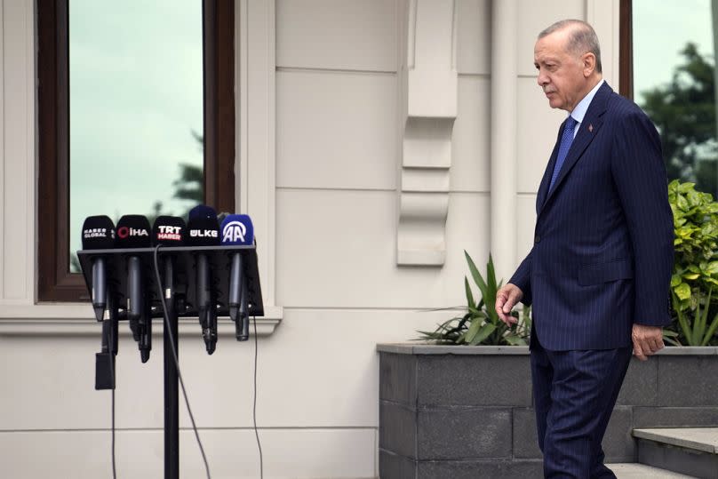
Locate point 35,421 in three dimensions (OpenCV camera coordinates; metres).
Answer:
(-1.60, 0.90, 10.95)

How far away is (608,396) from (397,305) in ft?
17.0

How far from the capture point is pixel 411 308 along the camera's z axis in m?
11.6

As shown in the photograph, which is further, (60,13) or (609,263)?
(60,13)

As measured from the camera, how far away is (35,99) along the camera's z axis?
11203 mm

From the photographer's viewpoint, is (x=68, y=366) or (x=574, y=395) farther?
(x=68, y=366)

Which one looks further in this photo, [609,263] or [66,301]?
[66,301]

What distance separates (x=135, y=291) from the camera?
21.3 feet

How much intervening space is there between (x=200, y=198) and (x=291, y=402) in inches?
48.8

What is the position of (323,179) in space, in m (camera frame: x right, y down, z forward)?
(-0.19, -0.31, 11.52)

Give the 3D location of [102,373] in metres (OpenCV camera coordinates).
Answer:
(-0.76, 0.40, 6.58)

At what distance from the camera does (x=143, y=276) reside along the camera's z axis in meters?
6.63

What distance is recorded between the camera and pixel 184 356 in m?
11.2

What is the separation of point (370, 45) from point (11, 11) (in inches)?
74.9

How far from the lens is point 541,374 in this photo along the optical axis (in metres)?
6.89

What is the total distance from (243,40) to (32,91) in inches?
43.8

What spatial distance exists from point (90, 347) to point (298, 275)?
1167mm

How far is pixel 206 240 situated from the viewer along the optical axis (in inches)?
259

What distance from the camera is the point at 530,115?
38.9 feet

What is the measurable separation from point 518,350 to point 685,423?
0.92 meters

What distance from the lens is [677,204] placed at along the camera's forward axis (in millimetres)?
11203
